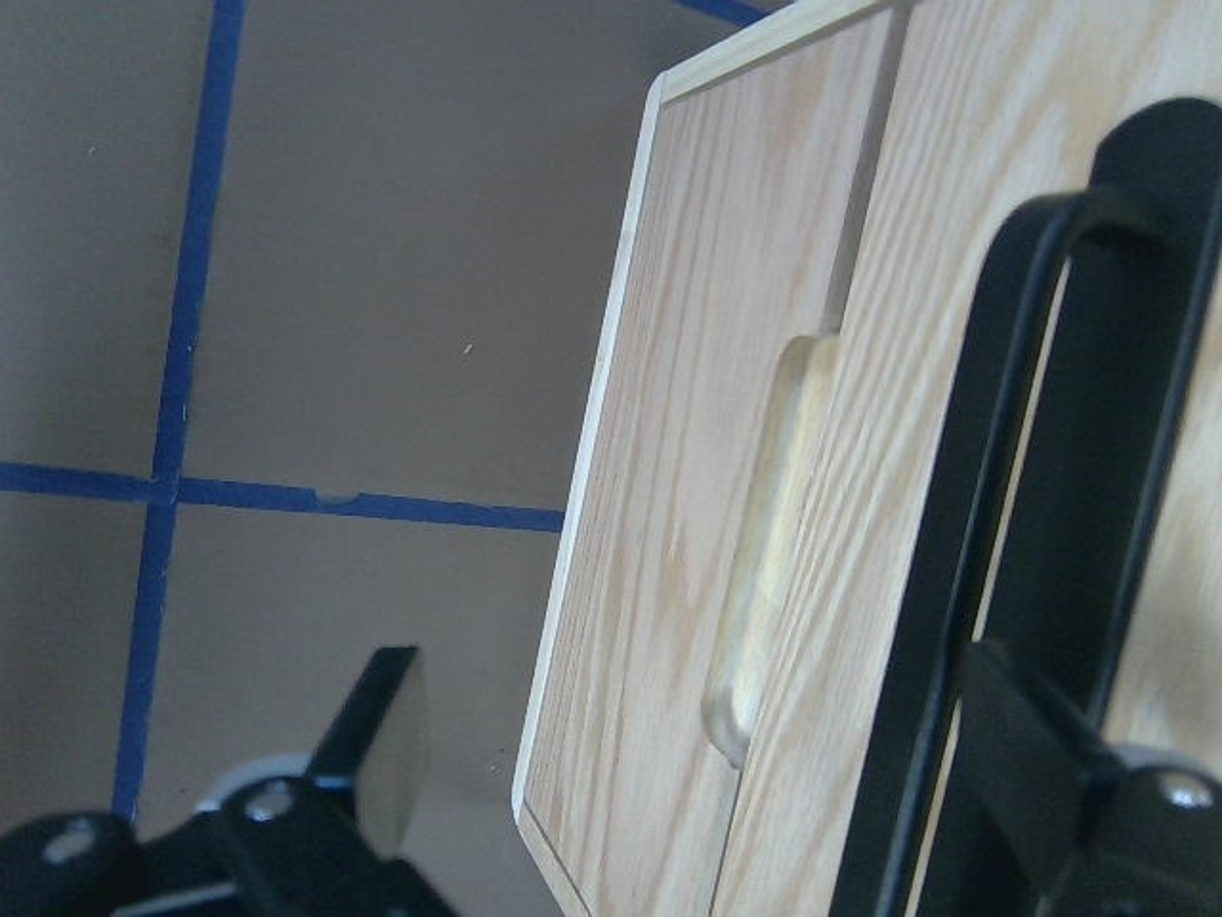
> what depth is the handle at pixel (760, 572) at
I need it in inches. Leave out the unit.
10.4
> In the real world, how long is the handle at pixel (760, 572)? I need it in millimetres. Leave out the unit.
125
